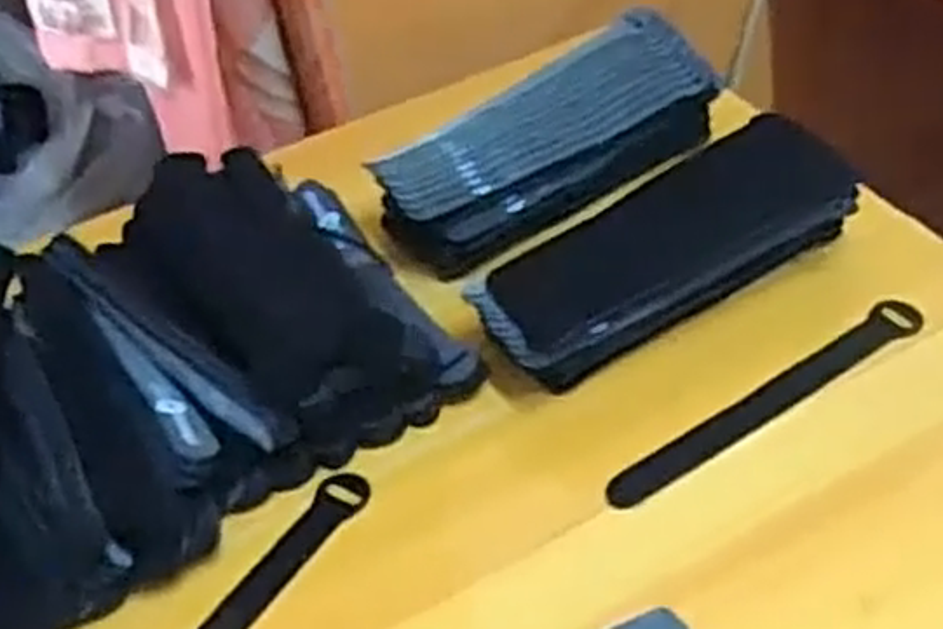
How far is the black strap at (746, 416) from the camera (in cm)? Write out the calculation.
Edge pixels: (604, 498), (915, 306)
Physical size: about 18.0 cm
Apparent size = sqrt((915 - 604)^2 + (498 - 306)^2) = 365 px
Focal length: about 1230 px
Distance from the camera = focal length * physical size / apparent size = 1230 * 18.0 / 365 = 60.7 cm
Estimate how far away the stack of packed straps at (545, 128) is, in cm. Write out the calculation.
Edge pixels: (392, 238), (703, 56)
Physical size: about 20.9 cm
Apparent size = sqrt((703 - 392)^2 + (238 - 56)^2) = 360 px
Distance from the camera = focal length * physical size / apparent size = 1230 * 20.9 / 360 = 71.4 cm
